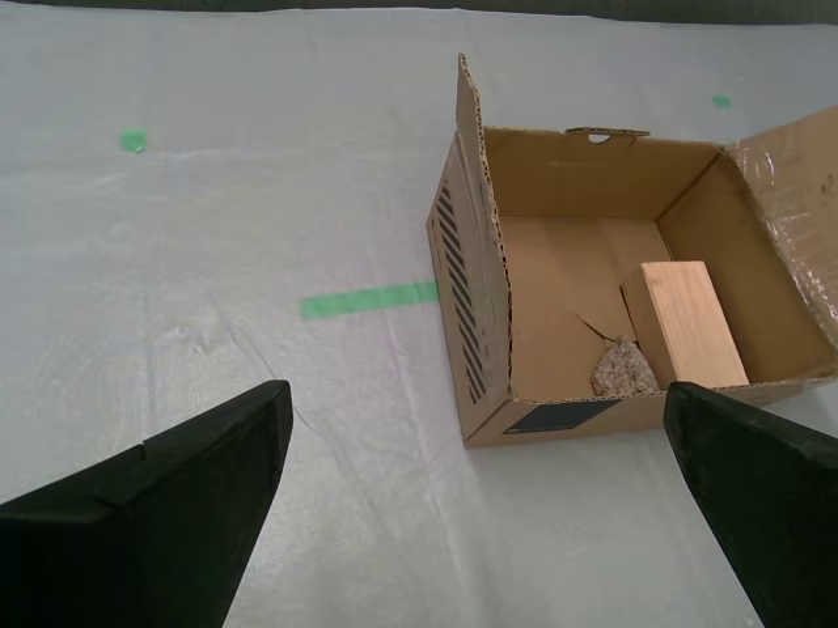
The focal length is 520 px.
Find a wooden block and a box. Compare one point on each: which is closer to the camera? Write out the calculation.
Wooden block: pixel (682, 332), depth ≈ 39.3 cm
Box: pixel (545, 219), depth ≈ 46.9 cm
Compare the depths: 39.3 < 46.9
Closer: wooden block
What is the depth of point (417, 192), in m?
0.464
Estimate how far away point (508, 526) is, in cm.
34.6
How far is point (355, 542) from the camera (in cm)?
32.4
